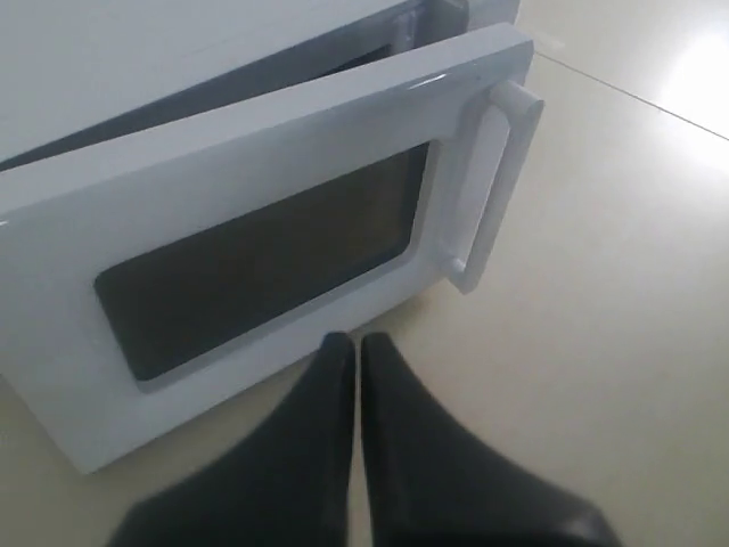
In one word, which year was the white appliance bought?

Unknown

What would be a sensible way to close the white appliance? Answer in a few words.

Push its door gently shut

Give me the range from the camera to the spot seen at (691, 83). Give it in mm. A rough figure will do.

855 mm

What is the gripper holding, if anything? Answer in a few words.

Nothing, it's empty

What is the distance between the camera and the spot at (548, 146)? Give it in mm. A rough figure will do.

727 mm

